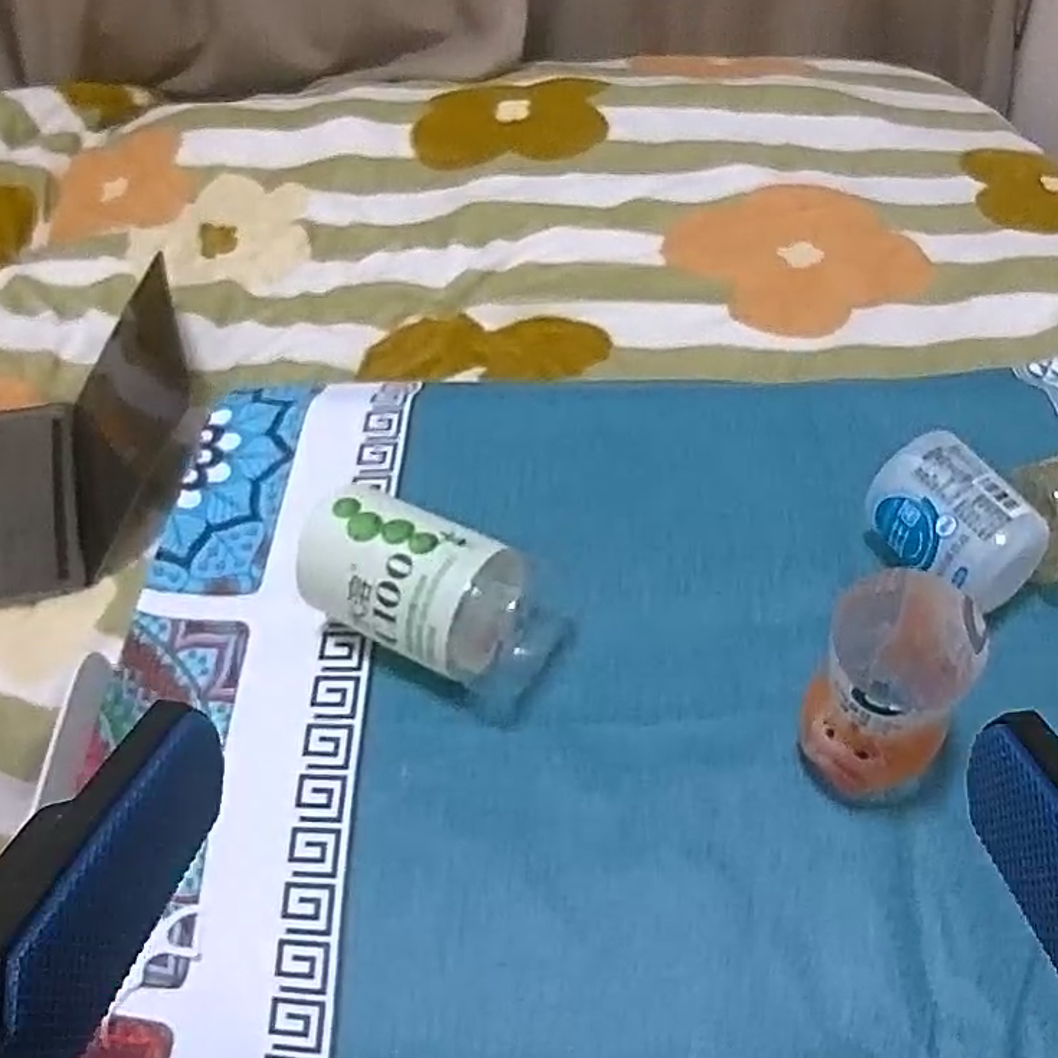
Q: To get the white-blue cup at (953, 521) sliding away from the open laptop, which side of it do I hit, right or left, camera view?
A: left
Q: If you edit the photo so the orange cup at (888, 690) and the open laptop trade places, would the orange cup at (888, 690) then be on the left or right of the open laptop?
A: left
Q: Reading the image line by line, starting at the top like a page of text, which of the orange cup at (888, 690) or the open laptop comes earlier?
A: the open laptop
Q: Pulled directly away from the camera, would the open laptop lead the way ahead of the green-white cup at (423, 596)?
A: yes
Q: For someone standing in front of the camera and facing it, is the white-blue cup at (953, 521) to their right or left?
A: left
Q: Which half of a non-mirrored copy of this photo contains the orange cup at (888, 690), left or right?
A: right
